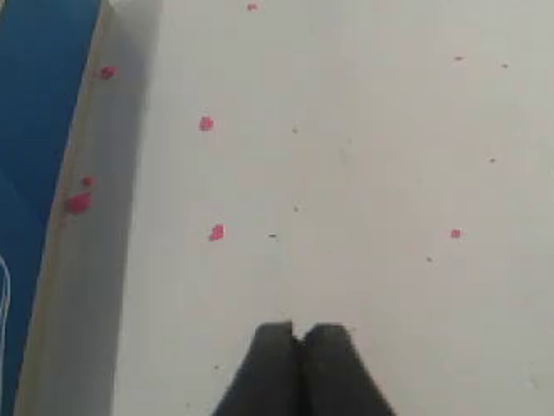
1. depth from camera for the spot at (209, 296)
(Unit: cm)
31.3 centimetres
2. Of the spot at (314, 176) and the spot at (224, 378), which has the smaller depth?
the spot at (224, 378)
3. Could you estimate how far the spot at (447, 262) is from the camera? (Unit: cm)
29.0 centimetres
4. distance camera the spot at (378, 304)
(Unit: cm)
28.7 centimetres
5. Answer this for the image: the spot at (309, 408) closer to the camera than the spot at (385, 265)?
yes
